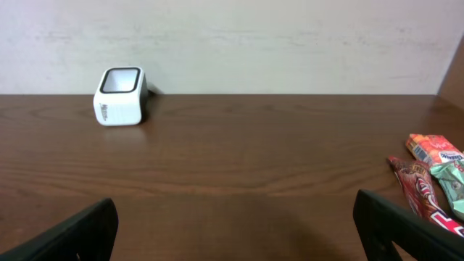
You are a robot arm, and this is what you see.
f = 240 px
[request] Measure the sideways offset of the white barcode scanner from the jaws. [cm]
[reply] left 21.4 cm
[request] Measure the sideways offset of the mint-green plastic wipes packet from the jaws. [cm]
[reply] right 30.5 cm
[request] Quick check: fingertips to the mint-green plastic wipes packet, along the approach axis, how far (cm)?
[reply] 20.5 cm
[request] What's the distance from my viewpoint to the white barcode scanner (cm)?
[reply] 45.7 cm
